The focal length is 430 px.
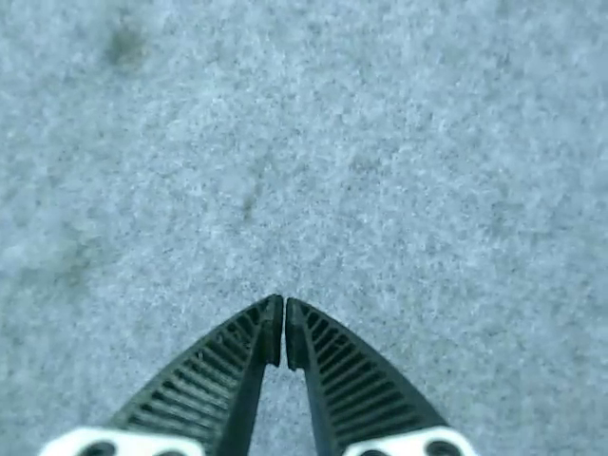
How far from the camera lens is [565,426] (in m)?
0.132

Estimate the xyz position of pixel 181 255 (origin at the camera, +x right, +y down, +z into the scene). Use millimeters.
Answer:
(-46, 9, 148)

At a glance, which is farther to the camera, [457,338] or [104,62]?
[104,62]

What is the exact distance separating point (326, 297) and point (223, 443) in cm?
6.9

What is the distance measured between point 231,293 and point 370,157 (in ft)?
0.221

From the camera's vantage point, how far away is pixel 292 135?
6.05 inches

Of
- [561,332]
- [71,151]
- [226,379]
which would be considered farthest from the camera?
[71,151]

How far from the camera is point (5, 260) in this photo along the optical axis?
151 millimetres

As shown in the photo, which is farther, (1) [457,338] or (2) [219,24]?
(2) [219,24]

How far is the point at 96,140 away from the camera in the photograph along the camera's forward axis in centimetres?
15.7

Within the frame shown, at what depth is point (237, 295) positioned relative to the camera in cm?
14.4

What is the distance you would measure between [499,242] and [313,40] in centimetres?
9.8

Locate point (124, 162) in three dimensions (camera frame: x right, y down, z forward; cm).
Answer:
(-6.9, -2.4, 15.5)

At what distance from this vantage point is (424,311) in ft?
0.460

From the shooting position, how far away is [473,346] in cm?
13.7

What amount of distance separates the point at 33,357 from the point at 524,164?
0.179m

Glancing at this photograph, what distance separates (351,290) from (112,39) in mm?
131

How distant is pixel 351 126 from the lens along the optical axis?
153 mm

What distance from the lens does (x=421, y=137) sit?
0.151 meters

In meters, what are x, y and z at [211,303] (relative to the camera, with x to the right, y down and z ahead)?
(-0.035, 0.025, 0.144)

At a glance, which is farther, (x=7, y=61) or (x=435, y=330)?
(x=7, y=61)

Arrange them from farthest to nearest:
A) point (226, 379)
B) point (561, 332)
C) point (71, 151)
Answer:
point (71, 151)
point (561, 332)
point (226, 379)

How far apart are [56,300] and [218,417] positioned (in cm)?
9.6
